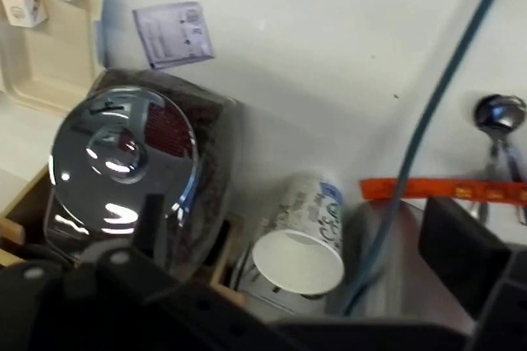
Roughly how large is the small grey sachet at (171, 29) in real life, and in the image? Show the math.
Physical span ≈ 6.5 cm
Opposite edges: (166, 4), (179, 66)
Span in the image = √((179 − 166)² + (66 − 4)²) = 63 px
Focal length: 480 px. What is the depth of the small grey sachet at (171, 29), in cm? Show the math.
Depth = focal length × physical span ÷ span in the image = 480 × 6.5 ÷ 63 = 49.5 cm
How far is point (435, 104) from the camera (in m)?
0.430
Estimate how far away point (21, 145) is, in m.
0.694
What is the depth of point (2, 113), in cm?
66.7
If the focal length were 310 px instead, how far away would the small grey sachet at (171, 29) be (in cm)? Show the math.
Depth = focal length × physical span ÷ span in the image = 310 × 6.5 ÷ 63 = 32.0 cm
